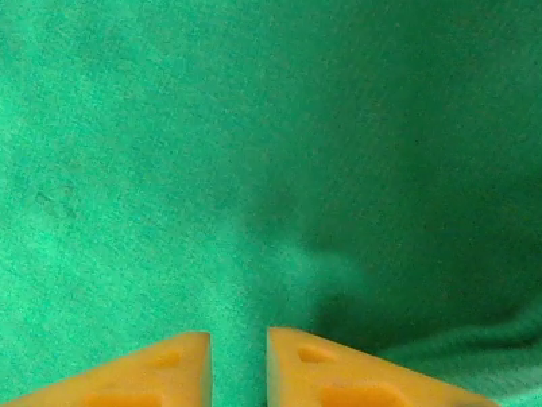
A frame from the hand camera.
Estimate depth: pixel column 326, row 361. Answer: roughly 8.0 cm
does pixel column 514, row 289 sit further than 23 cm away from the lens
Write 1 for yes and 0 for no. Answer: 0
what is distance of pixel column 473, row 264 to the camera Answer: roughly 10.3 cm
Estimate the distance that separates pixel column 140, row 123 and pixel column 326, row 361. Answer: roughly 6.9 cm
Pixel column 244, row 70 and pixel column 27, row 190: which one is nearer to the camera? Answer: pixel column 244, row 70
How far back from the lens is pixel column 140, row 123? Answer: roughly 12.1 cm
